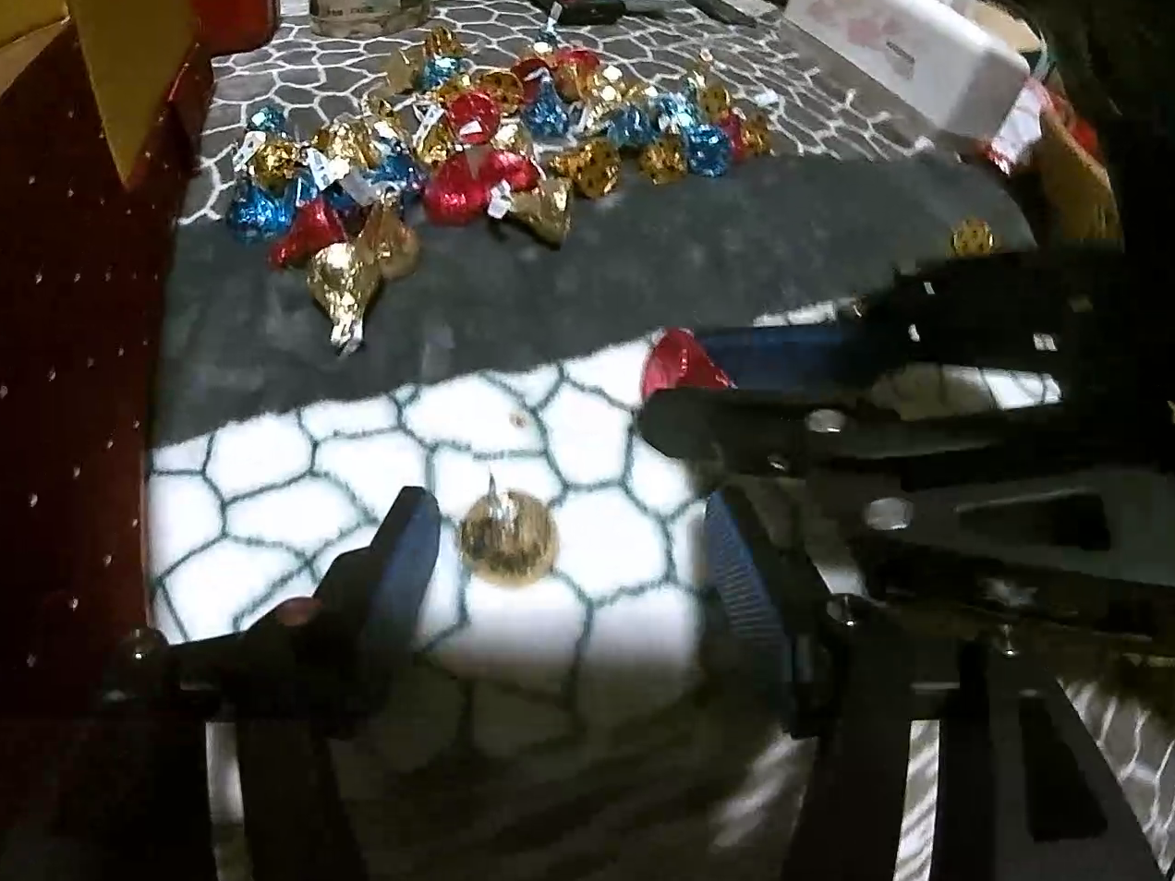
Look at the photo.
Query: Give me the width of the gold candy, please. Give it in centimeters.
Result: 2.2
Query: I want the one farther from the camera, the gold candy or the patterned tablecloth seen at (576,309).
Result: patterned tablecloth
Query: Could you work out the distance between the patterned tablecloth and the gold candy seen at (509,536) (centimeters)?
Result: 7.3
